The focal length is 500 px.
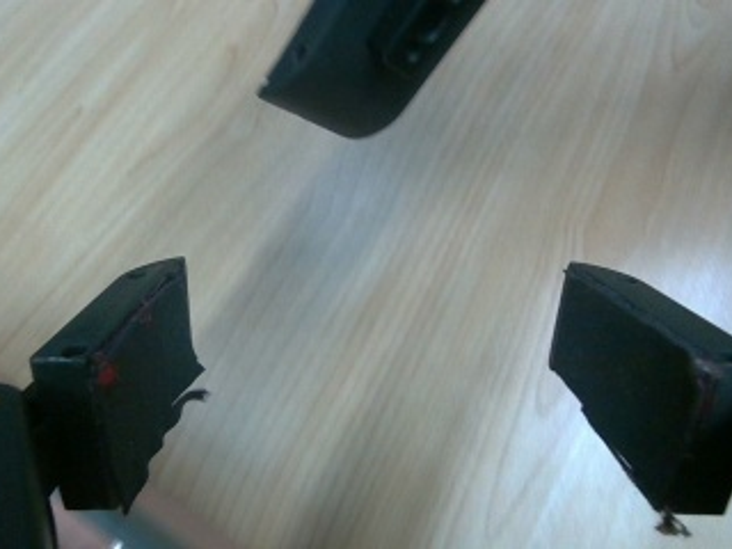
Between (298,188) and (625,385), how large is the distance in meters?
0.185

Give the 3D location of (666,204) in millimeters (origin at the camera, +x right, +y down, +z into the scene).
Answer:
(130, -30, 226)

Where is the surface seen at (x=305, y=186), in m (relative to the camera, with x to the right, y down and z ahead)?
(-0.030, -0.043, 0.241)

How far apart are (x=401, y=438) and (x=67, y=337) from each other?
0.147 m

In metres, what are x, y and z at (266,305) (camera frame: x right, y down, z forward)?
(-0.044, 0.014, 0.217)

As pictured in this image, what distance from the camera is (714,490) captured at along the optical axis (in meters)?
0.073

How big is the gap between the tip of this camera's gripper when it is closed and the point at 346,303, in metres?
0.103

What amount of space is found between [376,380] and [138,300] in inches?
5.35

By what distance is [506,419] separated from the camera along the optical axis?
193 mm

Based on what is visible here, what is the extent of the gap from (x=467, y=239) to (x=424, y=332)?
48 mm

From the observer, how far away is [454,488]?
0.184 m

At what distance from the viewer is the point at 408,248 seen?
0.224 meters

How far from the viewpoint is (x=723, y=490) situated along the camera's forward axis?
73mm

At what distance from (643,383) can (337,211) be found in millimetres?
172

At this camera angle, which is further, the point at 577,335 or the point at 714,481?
the point at 577,335

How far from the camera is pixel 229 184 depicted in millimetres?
245

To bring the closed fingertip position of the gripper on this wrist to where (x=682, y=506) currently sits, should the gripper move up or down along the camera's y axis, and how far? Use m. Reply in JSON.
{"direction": "down", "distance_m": 0.027}

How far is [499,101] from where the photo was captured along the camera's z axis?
0.834ft

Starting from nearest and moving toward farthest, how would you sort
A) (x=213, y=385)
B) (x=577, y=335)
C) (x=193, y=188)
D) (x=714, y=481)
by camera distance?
(x=714, y=481)
(x=577, y=335)
(x=213, y=385)
(x=193, y=188)

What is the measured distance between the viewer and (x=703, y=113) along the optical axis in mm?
244

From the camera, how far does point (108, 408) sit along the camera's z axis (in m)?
0.066

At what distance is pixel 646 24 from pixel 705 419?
26.9 centimetres

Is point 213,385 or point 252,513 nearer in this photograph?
point 252,513

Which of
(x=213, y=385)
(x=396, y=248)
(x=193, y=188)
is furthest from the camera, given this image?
(x=193, y=188)

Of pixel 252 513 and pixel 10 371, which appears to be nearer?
pixel 252 513

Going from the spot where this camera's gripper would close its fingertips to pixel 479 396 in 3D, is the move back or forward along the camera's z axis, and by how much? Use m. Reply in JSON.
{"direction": "forward", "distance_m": 0.084}

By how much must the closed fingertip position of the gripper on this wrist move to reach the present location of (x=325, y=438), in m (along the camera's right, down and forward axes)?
(-0.017, 0.058, 0.080)
